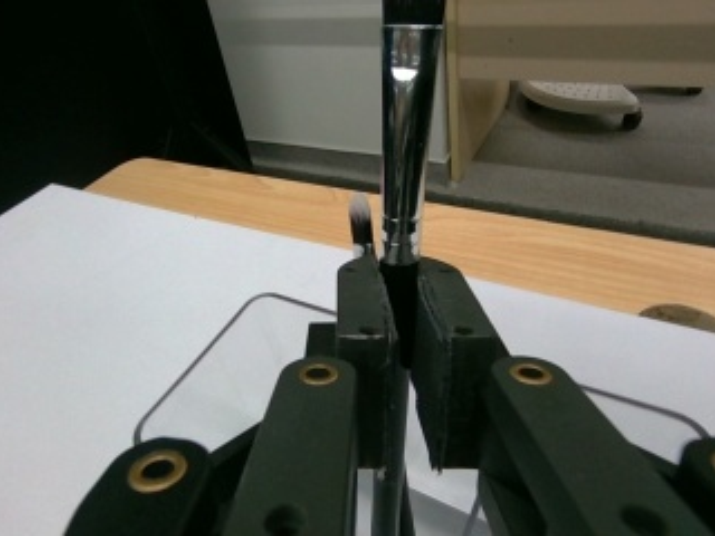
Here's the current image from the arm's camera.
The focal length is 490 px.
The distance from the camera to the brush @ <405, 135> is 88 millimetres.
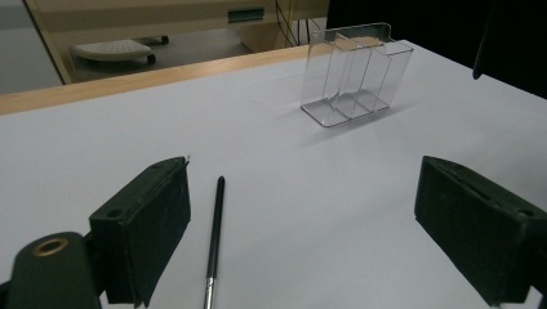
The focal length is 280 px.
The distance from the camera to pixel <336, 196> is 268 millimetres.
